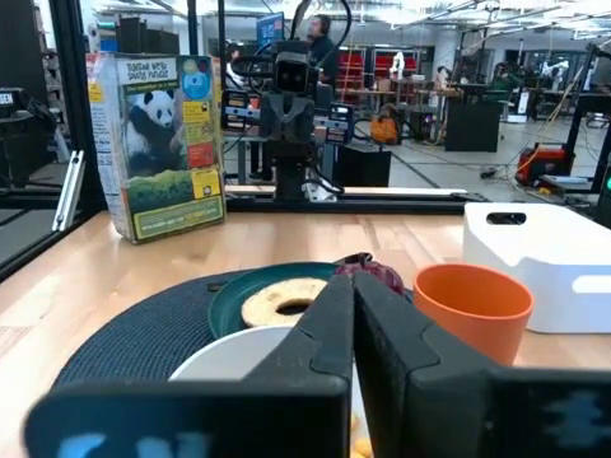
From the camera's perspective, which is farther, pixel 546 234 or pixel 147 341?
pixel 546 234

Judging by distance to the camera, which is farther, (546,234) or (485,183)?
(485,183)

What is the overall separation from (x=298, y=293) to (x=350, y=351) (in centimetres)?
38.3

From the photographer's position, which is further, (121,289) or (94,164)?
(94,164)

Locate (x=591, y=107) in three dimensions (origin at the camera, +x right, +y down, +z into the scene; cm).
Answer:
(247.2, -105.2, 354.9)

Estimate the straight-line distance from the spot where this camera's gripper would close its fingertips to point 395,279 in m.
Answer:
0.277

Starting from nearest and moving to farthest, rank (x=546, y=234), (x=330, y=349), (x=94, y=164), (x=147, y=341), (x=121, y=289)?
(x=330, y=349) < (x=147, y=341) < (x=121, y=289) < (x=546, y=234) < (x=94, y=164)

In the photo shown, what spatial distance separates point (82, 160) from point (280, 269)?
0.456 meters

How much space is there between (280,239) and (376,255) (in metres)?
0.150

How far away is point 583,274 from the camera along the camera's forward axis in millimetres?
389

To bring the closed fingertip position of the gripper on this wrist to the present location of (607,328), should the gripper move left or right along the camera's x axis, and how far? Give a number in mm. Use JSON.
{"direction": "right", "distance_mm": 297}

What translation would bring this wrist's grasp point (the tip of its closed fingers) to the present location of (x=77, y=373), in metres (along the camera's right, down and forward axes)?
(-0.201, 0.103, 0.232)

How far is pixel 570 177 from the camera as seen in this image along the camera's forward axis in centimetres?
402.1

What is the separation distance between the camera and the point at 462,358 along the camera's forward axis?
2.50 inches

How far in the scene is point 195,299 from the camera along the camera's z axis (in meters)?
0.461

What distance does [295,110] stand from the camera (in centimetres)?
54.5

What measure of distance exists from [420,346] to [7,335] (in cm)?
45.6

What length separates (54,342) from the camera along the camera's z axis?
15.13 inches

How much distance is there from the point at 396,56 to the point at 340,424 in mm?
5859

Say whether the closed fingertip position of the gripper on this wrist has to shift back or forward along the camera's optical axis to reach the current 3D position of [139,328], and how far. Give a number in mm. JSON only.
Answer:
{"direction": "forward", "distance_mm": 295}

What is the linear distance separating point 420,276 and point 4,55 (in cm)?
421.7

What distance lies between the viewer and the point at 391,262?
1.883ft

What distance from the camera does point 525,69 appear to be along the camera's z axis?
5083 mm

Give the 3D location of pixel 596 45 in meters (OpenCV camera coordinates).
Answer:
(2.583, -1.633, 3.638)

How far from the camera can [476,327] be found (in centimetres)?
26.5

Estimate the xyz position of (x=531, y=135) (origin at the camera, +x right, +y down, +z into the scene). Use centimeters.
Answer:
(295.7, -122.5, 538.4)

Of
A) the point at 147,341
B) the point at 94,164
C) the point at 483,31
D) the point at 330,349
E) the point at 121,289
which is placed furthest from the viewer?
the point at 483,31
